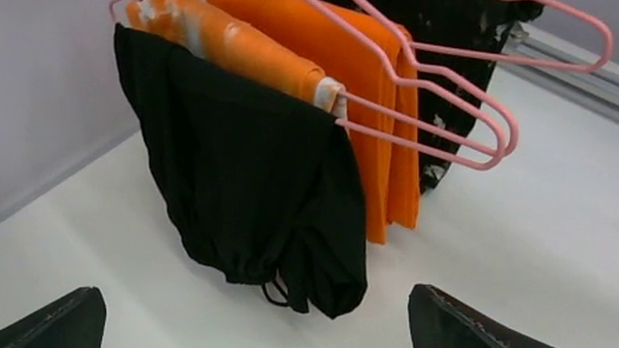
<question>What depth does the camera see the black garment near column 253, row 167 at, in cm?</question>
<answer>Approximately 43.6 cm.</answer>
